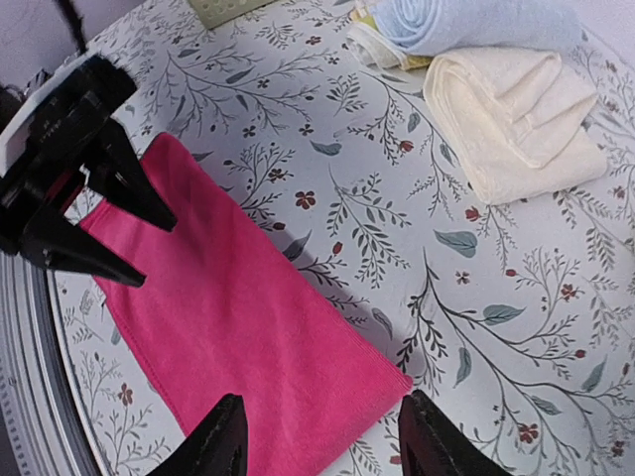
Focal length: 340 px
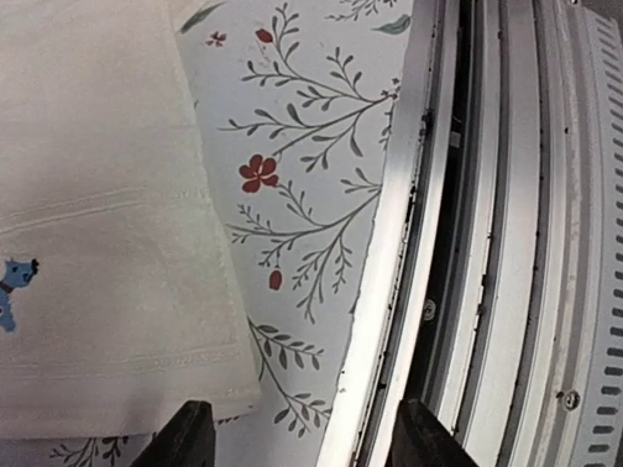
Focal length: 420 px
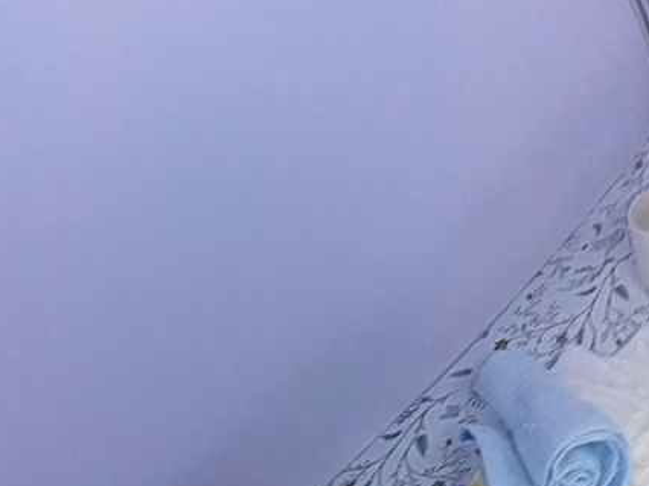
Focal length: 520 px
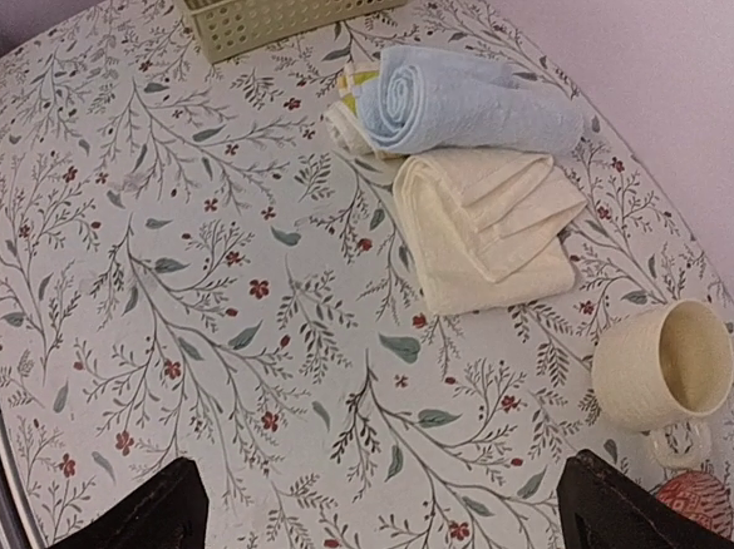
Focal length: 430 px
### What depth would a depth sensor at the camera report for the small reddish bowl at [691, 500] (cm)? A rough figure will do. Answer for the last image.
About 24 cm.

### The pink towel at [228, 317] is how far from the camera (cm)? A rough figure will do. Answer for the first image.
About 22 cm.

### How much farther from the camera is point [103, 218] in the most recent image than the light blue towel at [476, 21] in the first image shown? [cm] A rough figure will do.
15 cm.

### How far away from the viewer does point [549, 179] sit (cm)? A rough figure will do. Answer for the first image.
About 21 cm.

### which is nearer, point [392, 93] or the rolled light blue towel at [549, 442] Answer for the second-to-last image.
The rolled light blue towel at [549, 442].

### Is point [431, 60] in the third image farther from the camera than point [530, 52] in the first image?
Yes.

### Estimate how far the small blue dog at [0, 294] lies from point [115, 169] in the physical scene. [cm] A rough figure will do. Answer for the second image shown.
About 8 cm.

